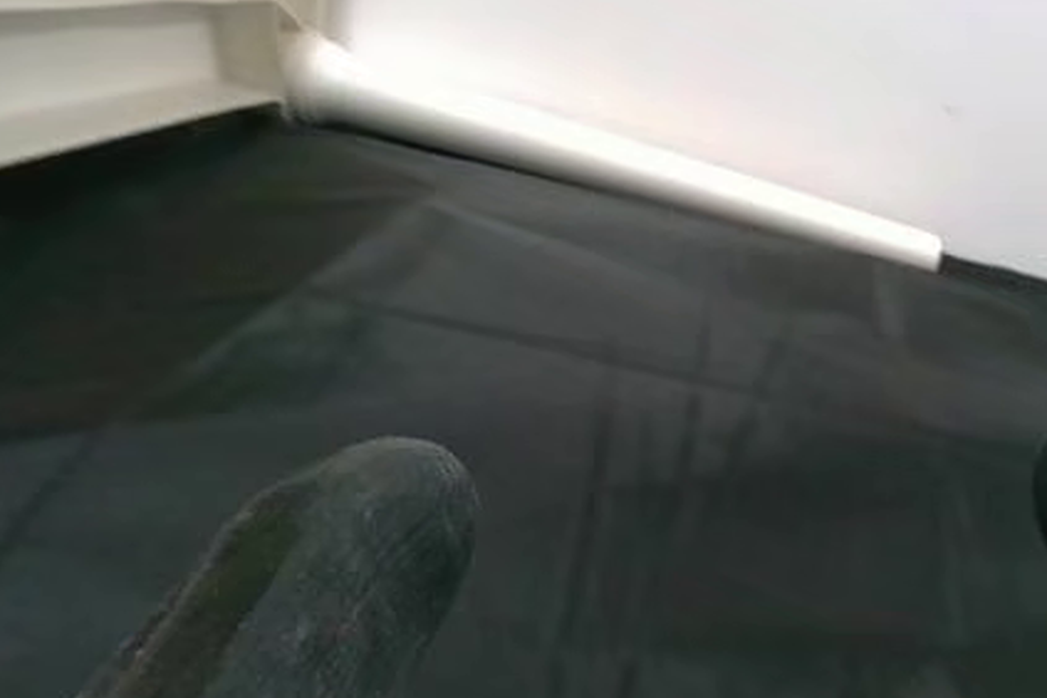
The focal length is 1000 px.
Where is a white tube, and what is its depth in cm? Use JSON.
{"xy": [412, 107], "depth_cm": 55.0}
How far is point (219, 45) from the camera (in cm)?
47.2
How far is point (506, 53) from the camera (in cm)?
60.4
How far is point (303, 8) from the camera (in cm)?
54.7
